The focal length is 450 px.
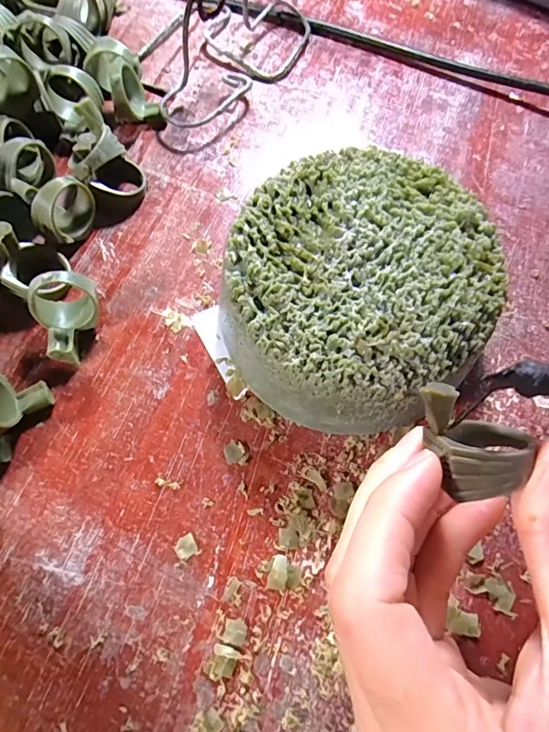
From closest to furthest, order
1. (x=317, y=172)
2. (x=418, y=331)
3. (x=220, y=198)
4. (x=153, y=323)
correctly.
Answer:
1. (x=418, y=331)
2. (x=317, y=172)
3. (x=153, y=323)
4. (x=220, y=198)

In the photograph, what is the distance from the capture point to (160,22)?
265 millimetres

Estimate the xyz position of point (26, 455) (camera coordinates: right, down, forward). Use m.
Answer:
(-0.097, 0.035, 0.175)

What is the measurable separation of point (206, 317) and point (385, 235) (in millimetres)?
83

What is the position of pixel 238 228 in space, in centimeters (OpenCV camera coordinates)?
(-1.4, -5.2, 16.8)

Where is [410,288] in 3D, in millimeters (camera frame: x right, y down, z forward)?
(46, -26, 153)

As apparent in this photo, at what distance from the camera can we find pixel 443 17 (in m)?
0.271

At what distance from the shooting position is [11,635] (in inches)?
6.03

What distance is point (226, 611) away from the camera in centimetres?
15.7

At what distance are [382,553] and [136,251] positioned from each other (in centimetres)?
17.1

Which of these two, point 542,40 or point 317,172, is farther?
point 542,40

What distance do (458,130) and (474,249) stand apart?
0.119 meters

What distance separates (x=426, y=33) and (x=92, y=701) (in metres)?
0.364

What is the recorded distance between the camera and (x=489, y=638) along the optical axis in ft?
0.509

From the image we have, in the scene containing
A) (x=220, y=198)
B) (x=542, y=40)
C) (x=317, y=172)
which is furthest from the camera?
(x=542, y=40)

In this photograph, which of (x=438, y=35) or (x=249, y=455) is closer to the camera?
(x=249, y=455)

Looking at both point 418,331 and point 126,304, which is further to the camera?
point 126,304

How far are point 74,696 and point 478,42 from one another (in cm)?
37.3

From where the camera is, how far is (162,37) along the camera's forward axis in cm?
25.9

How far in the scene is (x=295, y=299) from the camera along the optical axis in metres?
0.155

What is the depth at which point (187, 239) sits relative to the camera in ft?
0.697

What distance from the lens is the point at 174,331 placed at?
196 mm

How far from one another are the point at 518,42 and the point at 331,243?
219 mm
